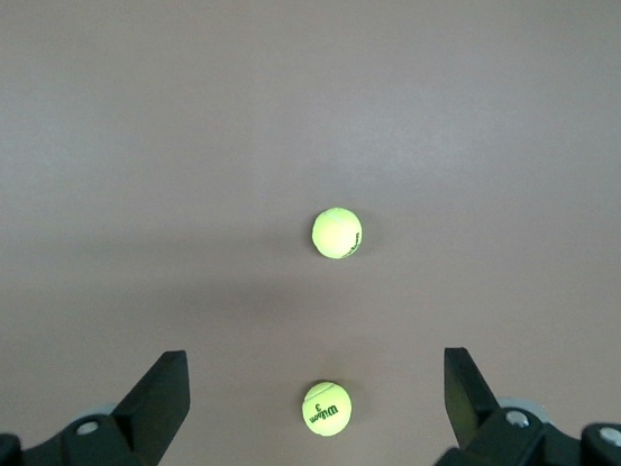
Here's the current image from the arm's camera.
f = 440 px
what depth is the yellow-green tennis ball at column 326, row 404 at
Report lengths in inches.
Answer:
22.7 in
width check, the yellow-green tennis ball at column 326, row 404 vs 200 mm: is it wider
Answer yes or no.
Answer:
no
